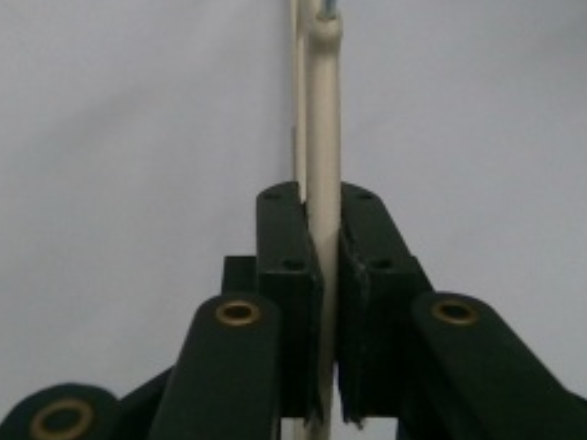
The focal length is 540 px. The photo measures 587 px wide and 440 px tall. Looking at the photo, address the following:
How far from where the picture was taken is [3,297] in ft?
0.63

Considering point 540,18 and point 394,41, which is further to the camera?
point 540,18

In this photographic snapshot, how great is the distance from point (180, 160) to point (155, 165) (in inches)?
0.43

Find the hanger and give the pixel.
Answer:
[322,135]

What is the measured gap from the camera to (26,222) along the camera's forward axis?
0.21m

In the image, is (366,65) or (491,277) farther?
(366,65)

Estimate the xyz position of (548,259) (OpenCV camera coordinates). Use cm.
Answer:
(10.7, 1.7, 23.6)

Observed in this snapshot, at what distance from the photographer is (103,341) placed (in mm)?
190

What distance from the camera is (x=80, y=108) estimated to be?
0.779 feet

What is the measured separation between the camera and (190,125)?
0.794 ft

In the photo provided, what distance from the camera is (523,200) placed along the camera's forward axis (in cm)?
24.9

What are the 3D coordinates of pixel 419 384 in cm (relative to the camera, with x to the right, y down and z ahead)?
(1.6, 2.1, 7.1)

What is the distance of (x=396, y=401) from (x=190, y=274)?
0.14 m

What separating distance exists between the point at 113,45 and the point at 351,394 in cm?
23.1

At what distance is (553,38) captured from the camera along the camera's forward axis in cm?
31.0

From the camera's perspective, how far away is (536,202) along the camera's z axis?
0.25m

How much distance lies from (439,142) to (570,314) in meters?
0.09

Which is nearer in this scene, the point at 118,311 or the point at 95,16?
the point at 118,311
